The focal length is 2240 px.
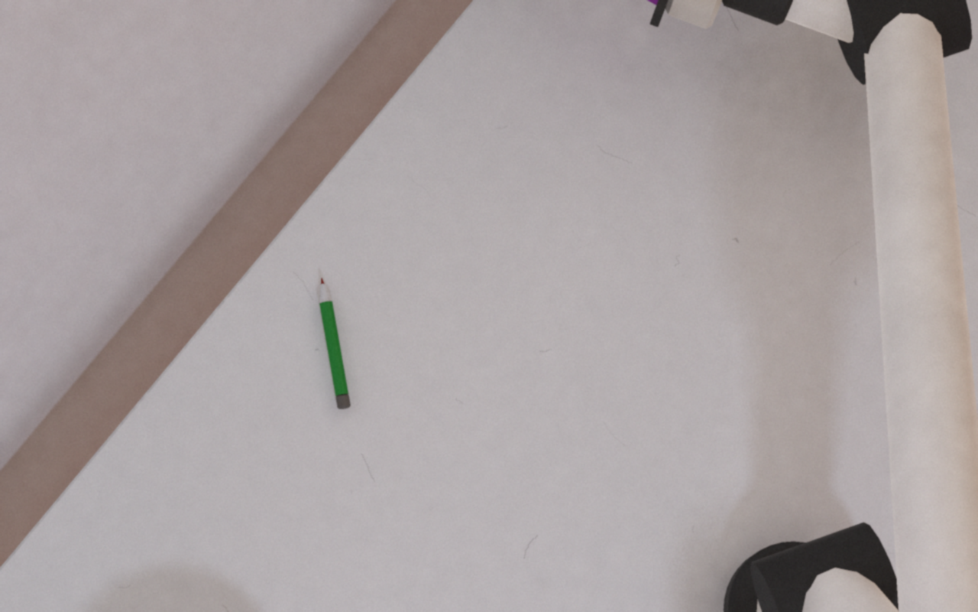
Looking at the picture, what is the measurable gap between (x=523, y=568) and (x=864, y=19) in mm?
412

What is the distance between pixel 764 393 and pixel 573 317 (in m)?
0.135

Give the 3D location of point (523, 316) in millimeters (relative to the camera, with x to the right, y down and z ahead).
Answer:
(23, 7, 1483)

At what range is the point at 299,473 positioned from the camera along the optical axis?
57.57 inches

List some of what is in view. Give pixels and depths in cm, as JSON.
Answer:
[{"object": "pen", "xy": [334, 349], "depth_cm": 146.9}]

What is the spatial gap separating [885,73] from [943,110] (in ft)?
0.144

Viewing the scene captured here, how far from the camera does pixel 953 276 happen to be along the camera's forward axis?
126.9 centimetres

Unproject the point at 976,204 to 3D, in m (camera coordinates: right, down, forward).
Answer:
(0.327, -0.068, 1.501)

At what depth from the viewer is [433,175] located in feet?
4.924

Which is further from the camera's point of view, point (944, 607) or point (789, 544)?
point (789, 544)

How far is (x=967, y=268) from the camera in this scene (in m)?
1.492

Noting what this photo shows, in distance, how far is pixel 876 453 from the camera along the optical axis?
1469 mm

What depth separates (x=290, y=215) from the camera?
1.730m

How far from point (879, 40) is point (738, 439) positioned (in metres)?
0.274

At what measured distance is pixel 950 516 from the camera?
115.4cm

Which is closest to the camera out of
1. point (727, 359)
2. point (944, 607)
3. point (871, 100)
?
point (944, 607)

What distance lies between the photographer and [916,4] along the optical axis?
141.0 cm

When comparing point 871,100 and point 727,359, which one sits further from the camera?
point 727,359
